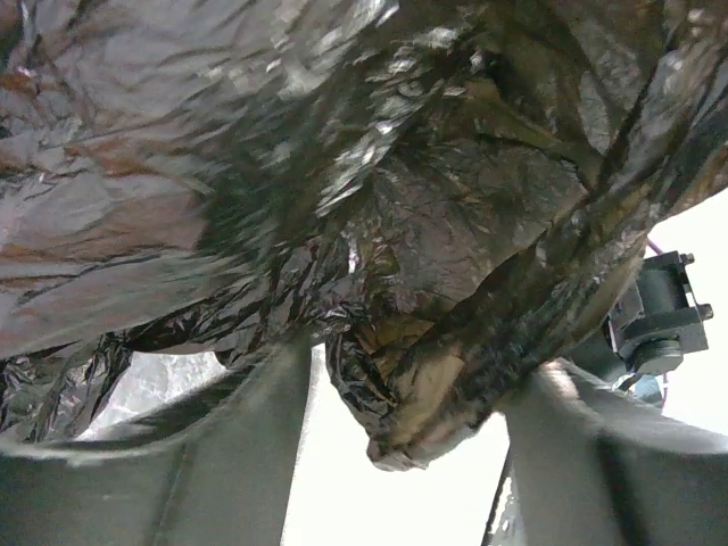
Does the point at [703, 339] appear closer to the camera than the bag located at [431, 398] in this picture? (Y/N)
N.
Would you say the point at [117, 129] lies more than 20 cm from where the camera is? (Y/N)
N.
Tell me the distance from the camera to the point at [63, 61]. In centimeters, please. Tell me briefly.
The point at [63, 61] sits about 7.8 cm away.
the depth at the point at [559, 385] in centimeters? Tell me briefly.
Around 9.2 cm.
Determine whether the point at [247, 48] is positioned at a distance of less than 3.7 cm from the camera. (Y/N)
N.
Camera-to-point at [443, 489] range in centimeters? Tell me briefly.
Somewhere near 38.5 cm.
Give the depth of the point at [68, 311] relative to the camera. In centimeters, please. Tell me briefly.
Roughly 10.1 cm from the viewpoint.
